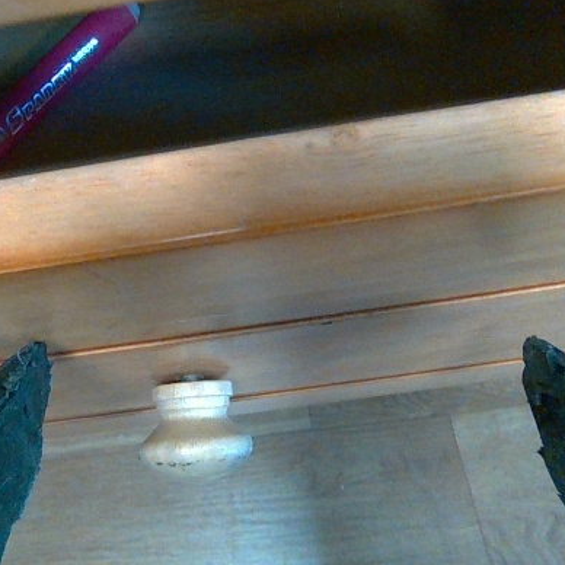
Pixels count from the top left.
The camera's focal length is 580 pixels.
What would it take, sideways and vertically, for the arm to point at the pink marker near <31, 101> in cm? 8 to the left, 0 up
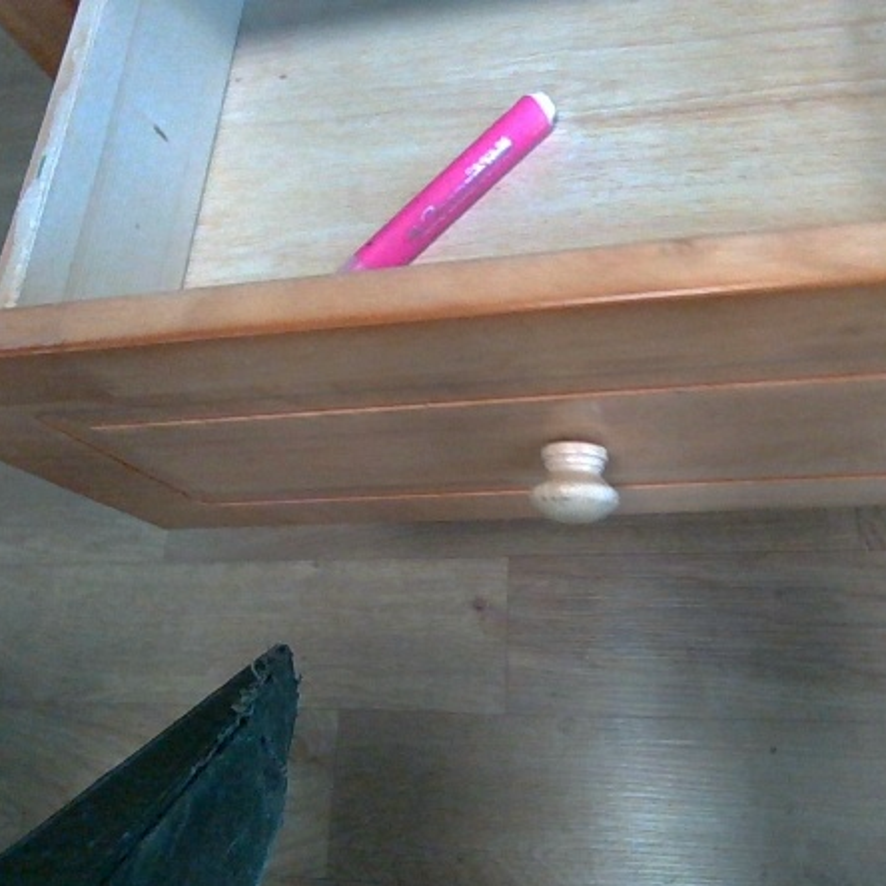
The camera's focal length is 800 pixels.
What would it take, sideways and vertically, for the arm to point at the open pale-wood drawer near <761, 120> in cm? 7 to the right, 4 up
